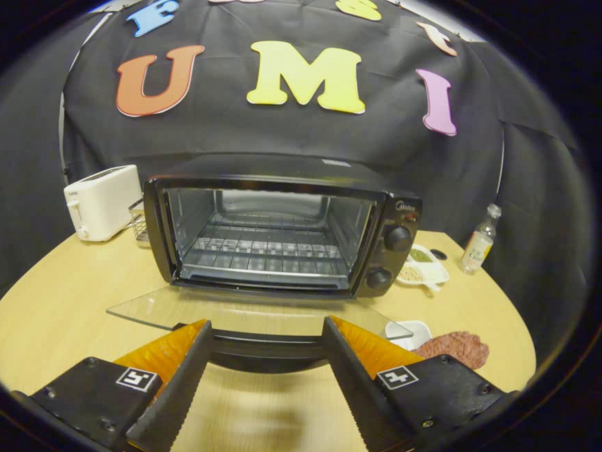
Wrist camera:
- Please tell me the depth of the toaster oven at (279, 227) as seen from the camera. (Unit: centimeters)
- Depth: 44.8 cm.
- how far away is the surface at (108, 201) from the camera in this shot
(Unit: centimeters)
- The camera is 35.7 cm from the surface at (108, 201).
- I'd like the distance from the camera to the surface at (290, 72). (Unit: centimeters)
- 49.7 cm or so.
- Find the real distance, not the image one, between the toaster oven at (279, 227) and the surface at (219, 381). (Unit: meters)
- Just about 0.339 m.
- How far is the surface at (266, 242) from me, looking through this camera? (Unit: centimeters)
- Roughly 38.8 cm.
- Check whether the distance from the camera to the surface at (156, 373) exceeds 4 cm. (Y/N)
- Y
